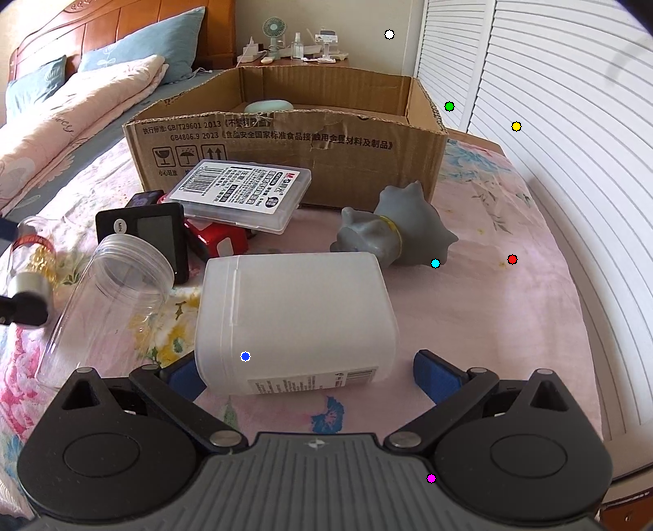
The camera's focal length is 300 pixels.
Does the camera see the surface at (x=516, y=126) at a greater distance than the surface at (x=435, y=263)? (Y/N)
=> Y
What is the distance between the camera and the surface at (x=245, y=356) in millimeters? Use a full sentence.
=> The distance between the camera and the surface at (x=245, y=356) comes out to 110 mm.
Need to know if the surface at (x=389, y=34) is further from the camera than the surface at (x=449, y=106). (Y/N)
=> Y
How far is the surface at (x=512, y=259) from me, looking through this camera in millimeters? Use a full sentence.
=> In this image, the depth of the surface at (x=512, y=259) is roughly 200 mm.
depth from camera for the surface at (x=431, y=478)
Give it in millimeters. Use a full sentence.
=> The distance from the camera to the surface at (x=431, y=478) is 44 mm.
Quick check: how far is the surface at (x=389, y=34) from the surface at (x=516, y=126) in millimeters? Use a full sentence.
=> Taking depth into account, the surface at (x=389, y=34) and the surface at (x=516, y=126) are 1067 mm apart.
